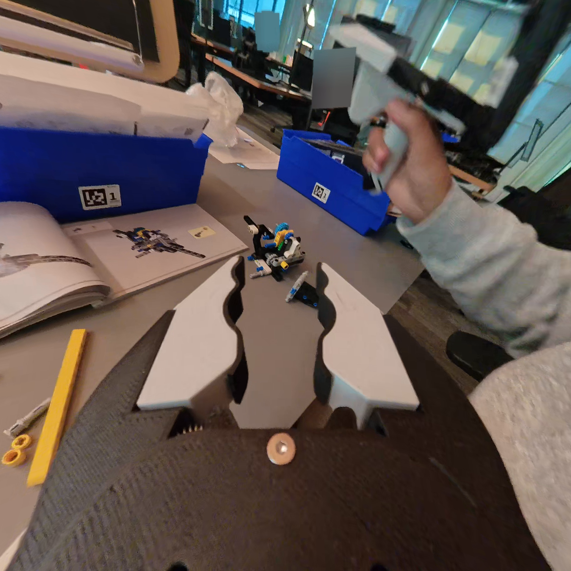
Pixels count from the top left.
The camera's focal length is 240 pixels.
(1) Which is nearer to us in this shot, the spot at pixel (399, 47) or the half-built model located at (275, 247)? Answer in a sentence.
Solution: That would be the half-built model located at (275, 247).
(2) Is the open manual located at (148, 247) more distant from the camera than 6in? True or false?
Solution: True.
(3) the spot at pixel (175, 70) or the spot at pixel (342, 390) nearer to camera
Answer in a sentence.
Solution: The spot at pixel (342, 390) is nearer the lens.
